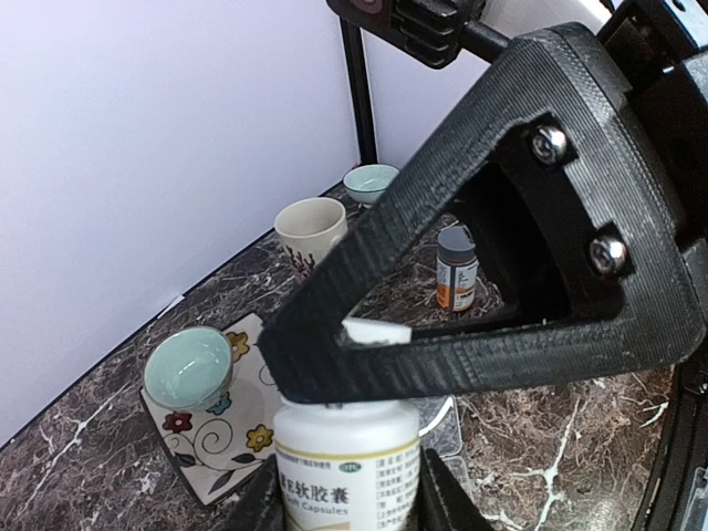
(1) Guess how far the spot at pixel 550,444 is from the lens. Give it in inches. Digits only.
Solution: 13.2
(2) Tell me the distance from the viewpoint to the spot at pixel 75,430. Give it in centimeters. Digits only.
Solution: 42.1
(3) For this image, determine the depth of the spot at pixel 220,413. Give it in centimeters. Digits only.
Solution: 42.2
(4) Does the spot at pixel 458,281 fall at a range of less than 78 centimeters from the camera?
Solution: Yep
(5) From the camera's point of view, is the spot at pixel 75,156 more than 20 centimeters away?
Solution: Yep
